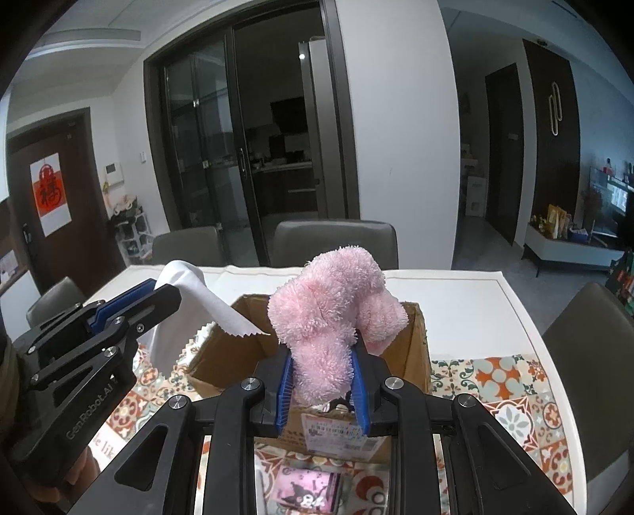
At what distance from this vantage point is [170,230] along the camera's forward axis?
1.78 meters

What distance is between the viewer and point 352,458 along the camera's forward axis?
219 millimetres

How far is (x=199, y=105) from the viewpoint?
1292mm

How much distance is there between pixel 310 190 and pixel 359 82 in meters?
2.28

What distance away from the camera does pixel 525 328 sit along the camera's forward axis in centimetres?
35.9

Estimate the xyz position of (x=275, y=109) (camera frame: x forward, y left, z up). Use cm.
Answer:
(291.1, 64.8, 234.6)

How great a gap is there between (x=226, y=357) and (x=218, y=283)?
42.4cm

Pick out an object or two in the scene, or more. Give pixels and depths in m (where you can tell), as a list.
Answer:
- small pink packet [307,489]
- patterned tile-print runner [499,388]: 0.275 m
- table [467,293]: 0.491 m
- open cardboard box [415,349]
- fluffy pink plush [332,305]: 0.103 m
- printed label [336,430]: 0.174 m

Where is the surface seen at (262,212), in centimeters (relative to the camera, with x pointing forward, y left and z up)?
(345.5, 84.8, 88.9)

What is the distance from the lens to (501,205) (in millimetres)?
2350

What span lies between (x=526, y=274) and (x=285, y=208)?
3.13 m

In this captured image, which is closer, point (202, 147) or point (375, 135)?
point (375, 135)

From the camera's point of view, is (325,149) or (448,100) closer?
(448,100)

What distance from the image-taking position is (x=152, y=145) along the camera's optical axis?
1.40 meters

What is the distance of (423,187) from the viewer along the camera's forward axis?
3.966 ft

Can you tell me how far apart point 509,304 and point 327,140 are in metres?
1.33

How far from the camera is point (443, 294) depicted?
1.649 ft

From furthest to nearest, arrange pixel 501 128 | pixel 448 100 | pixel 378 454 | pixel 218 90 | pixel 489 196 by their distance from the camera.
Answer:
pixel 489 196 → pixel 501 128 → pixel 218 90 → pixel 448 100 → pixel 378 454
